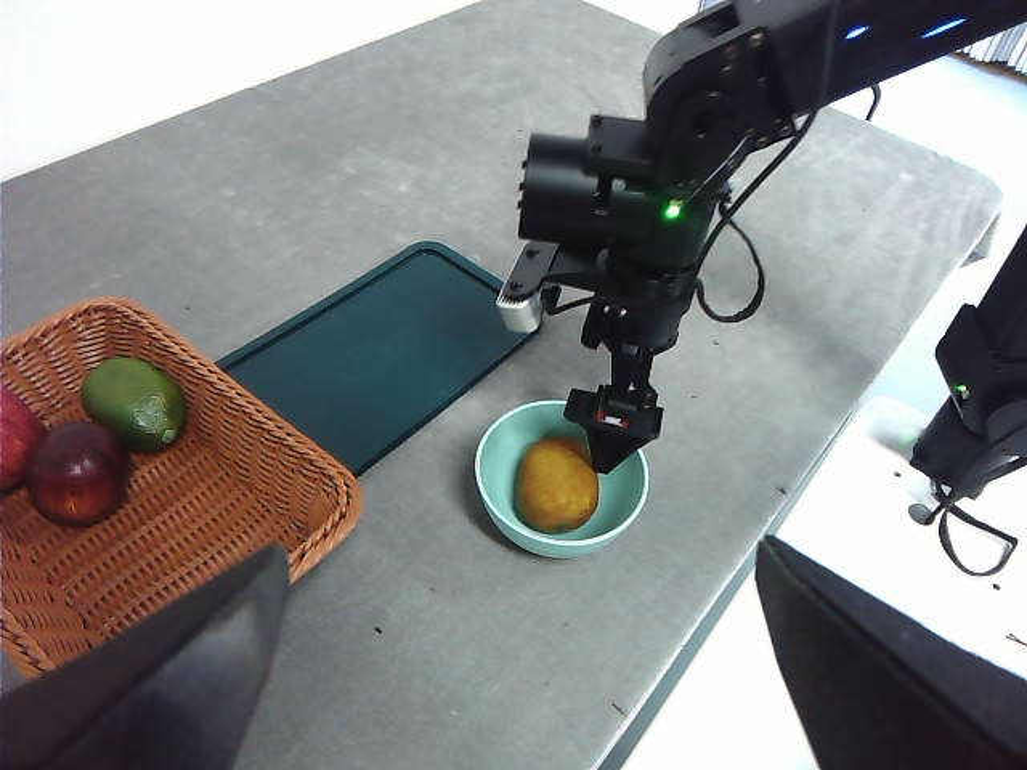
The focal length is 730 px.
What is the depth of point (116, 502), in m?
0.48
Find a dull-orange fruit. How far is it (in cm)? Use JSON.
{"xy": [557, 486], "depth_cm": 50.5}
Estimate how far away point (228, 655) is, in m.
0.10
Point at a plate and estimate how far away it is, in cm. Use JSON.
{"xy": [377, 344], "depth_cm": 63.3}
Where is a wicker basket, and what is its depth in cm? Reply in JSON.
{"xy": [178, 520], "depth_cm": 50.1}
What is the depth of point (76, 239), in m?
0.69
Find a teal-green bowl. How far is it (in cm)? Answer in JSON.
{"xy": [499, 499], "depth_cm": 52.7}
